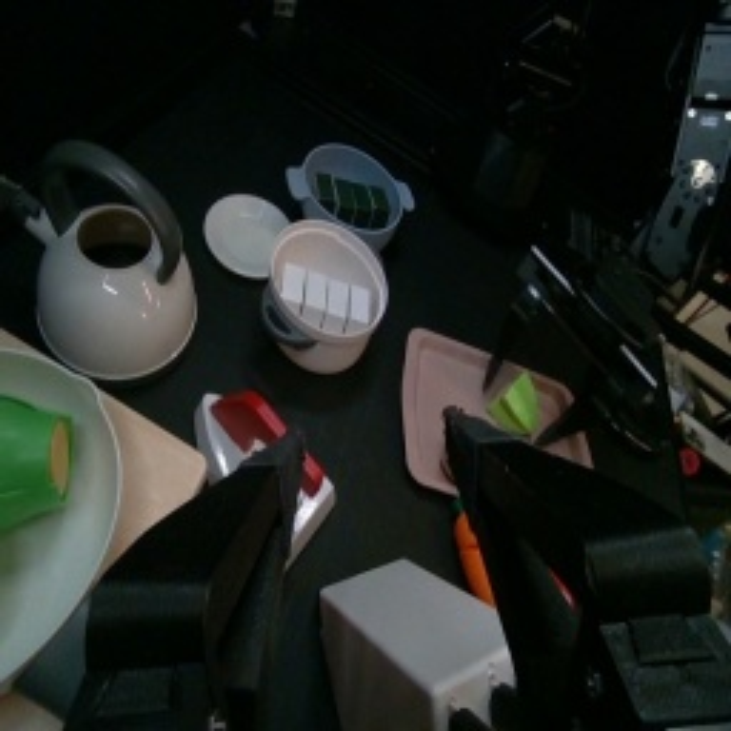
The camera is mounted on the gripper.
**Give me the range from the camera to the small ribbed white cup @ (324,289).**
41.6 cm

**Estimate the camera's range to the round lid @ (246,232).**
47.1 cm

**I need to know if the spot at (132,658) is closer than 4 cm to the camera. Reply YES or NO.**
NO

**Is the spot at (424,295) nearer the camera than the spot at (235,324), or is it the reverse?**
the spot at (235,324)

